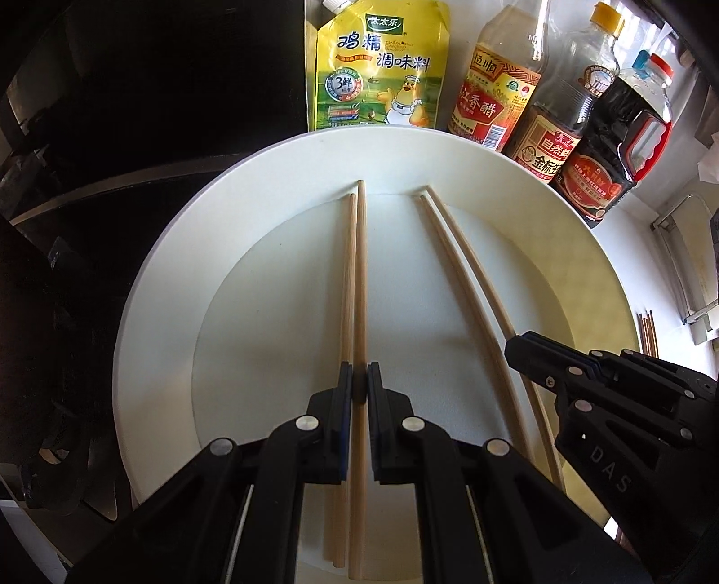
1. What's the depth to the large white plate near (148, 314)? No need to be exact.
10cm
2. Tell me the distance between the camera and point (493, 344). No need to be exact.
15cm
3. Is the vinegar bottle near (499, 90) further away from the camera than the yellow seasoning pouch near (382, 67)?
nope
4. What depth would a depth sensor at the camera report for point (300, 263)? No need to be exact.
17cm
5. Please give distance of the yellow seasoning pouch near (382, 67) from the vinegar bottle near (499, 90). No need to be exact.
11cm
6. how far away is point (572, 148) from the camera in this shot
No need to be exact.
18cm
7. how far the large white plate near (148, 314) from point (300, 263)
No need to be exact.
10cm
